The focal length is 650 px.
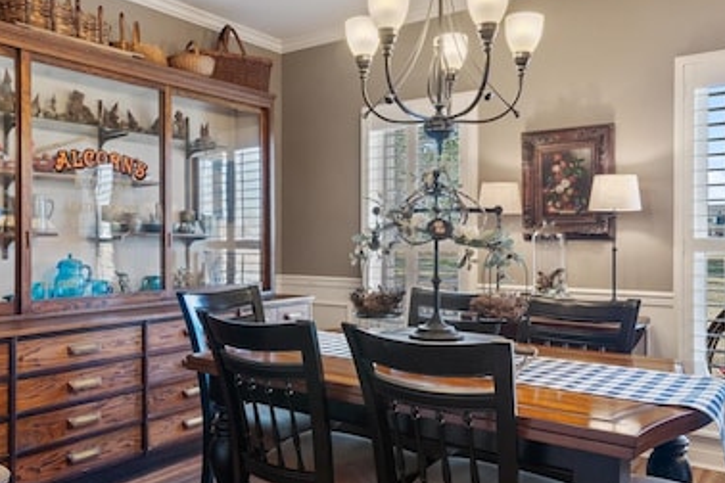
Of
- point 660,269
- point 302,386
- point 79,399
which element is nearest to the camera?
point 302,386

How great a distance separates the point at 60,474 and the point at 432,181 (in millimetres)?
2219

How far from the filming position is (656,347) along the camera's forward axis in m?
3.60

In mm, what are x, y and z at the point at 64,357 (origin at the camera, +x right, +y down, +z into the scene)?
(-1404, 547, 2986)

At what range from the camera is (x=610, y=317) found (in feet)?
8.42

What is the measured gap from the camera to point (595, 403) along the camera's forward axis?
171cm

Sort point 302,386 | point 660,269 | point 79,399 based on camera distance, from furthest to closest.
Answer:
point 660,269
point 79,399
point 302,386

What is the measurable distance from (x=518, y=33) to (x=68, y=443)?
8.72 ft

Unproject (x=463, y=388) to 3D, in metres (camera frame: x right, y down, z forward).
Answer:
(0.28, 0.41, 1.81)

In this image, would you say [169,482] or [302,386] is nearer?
[302,386]

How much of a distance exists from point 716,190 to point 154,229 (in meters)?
3.13

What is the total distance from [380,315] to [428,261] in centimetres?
208

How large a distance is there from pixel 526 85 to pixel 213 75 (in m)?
2.01

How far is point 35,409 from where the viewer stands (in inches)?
112

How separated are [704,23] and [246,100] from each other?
269 centimetres

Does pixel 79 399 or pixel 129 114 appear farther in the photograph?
pixel 129 114

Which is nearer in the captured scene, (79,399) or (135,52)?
(79,399)

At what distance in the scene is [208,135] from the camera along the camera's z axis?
4.21 metres

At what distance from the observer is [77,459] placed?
3007 mm

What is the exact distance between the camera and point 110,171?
3.70m

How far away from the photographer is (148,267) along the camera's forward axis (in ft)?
12.5

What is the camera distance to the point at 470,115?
4281 millimetres

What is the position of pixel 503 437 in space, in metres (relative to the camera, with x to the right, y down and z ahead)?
(0.33, 0.46, 1.49)
